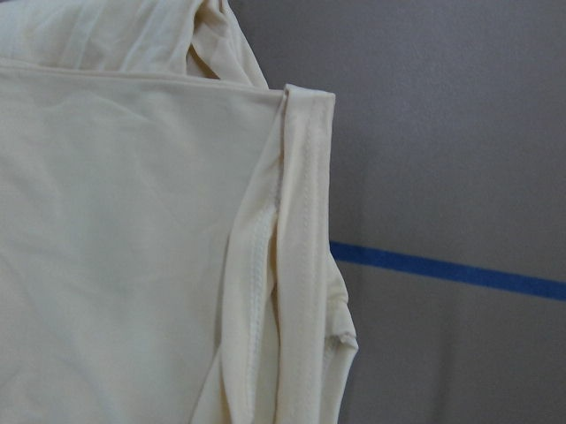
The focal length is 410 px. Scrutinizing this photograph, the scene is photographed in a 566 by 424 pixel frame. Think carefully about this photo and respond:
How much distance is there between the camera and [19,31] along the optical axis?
0.246 meters

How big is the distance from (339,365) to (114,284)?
128 millimetres

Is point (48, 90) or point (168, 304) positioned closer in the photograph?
point (168, 304)

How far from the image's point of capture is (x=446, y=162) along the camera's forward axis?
23.5 cm

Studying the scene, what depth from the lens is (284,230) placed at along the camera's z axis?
0.215 metres

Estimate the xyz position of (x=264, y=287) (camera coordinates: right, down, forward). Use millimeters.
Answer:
(-10, 40, 213)

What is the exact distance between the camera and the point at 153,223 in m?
0.228

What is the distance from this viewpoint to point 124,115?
235 millimetres

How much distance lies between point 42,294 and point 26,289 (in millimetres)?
10

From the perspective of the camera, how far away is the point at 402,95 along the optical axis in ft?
0.789

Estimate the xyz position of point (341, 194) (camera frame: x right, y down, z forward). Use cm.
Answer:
(3.3, -0.9, 23.4)

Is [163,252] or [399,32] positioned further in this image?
[399,32]

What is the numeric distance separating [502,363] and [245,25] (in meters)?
0.245

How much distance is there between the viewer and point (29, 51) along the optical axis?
0.248 metres

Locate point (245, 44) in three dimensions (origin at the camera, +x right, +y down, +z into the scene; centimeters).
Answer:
(-2.3, -10.0, 24.6)

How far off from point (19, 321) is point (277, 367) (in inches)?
5.56

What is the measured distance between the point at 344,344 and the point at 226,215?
0.313ft

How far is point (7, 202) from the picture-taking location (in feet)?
0.759

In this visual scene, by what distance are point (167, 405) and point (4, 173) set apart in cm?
16.0

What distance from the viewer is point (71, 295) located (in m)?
0.220
